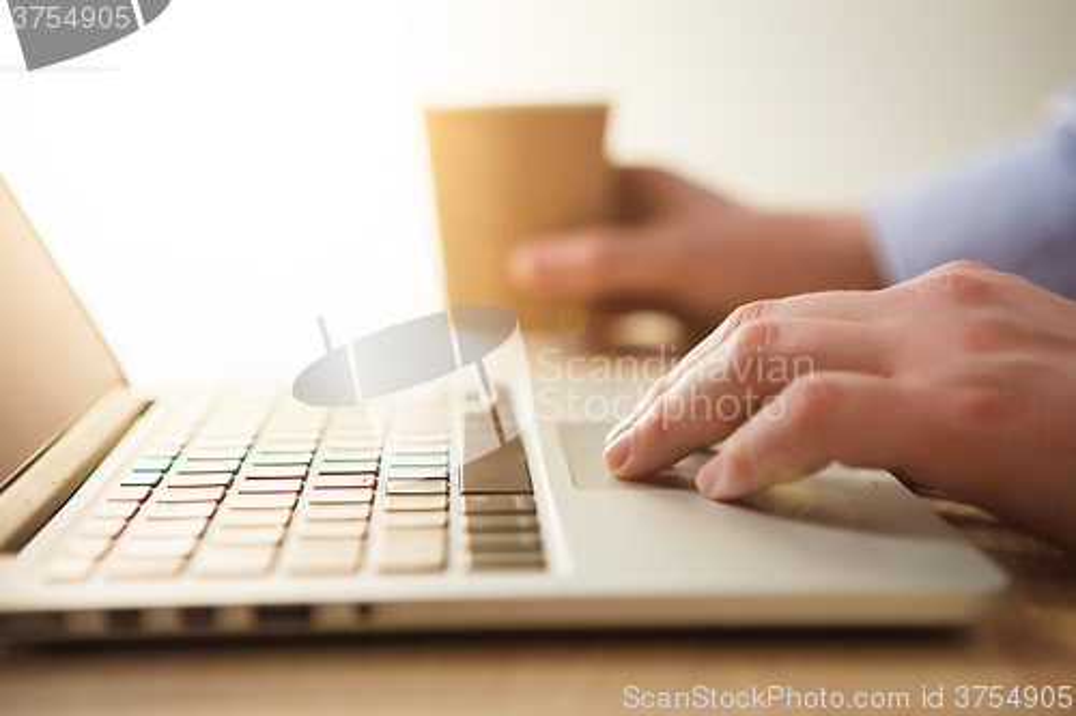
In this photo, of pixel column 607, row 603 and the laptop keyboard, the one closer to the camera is pixel column 607, row 603.
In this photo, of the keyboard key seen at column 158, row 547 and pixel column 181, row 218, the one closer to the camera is the keyboard key seen at column 158, row 547.
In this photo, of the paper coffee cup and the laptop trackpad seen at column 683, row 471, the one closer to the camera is the laptop trackpad.
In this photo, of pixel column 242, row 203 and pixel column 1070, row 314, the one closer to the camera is pixel column 1070, row 314.
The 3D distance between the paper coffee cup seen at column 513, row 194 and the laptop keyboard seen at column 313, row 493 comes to 21 cm.
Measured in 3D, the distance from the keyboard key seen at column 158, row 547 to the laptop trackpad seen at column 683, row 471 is 12 cm.
